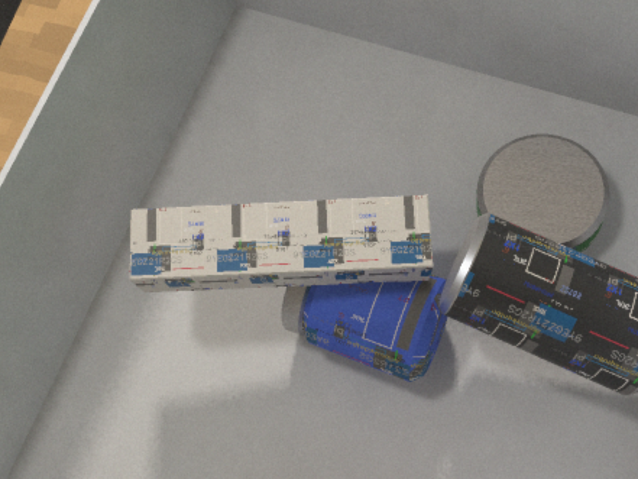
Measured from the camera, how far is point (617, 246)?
623 mm

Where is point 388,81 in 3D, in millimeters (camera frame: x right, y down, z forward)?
(52, -119, 690)

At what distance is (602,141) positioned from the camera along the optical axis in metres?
0.649

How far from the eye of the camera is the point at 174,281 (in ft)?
1.794

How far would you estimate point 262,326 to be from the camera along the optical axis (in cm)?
64.3

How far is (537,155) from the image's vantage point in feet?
2.020

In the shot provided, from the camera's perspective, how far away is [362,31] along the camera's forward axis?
0.691 m

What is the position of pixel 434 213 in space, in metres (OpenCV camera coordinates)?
(0.082, -0.018, 0.651)

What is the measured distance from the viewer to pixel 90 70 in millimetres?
566

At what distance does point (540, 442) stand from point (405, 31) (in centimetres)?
30.0

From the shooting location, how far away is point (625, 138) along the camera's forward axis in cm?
64.7

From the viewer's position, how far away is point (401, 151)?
67.0cm

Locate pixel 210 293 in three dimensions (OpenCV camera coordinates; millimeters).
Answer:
(-78, 38, 657)
